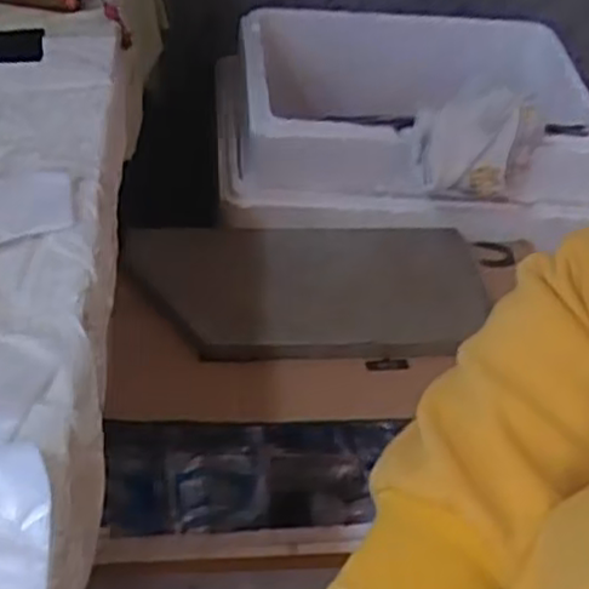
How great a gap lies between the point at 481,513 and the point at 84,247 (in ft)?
1.113

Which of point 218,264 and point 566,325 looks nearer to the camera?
point 566,325

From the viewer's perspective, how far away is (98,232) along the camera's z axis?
589 millimetres

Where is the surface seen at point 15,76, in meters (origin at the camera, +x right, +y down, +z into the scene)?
(-0.249, -0.194, 0.726)

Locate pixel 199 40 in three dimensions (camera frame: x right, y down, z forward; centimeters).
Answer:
(-13.9, -37.1, 121.4)

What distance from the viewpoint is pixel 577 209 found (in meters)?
1.010

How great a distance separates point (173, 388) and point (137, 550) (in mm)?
171

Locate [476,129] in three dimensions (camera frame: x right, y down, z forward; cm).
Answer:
(19.8, -18.2, 94.1)

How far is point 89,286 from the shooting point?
55.4 cm

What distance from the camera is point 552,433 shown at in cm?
35.6

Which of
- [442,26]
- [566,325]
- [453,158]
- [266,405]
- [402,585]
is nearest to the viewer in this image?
[402,585]

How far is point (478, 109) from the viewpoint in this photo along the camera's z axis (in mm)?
949

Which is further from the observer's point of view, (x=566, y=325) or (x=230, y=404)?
(x=230, y=404)

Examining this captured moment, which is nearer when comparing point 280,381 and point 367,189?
point 280,381

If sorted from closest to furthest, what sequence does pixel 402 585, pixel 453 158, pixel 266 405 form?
1. pixel 402 585
2. pixel 266 405
3. pixel 453 158

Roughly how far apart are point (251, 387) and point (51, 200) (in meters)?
0.311

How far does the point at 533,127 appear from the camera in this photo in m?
0.948

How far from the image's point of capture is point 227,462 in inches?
31.68

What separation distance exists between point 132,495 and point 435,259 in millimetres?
429

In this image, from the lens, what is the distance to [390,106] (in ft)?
3.620

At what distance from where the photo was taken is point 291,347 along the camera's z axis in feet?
2.767

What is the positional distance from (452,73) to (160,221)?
0.586 metres

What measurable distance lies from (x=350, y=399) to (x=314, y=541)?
15.3 cm
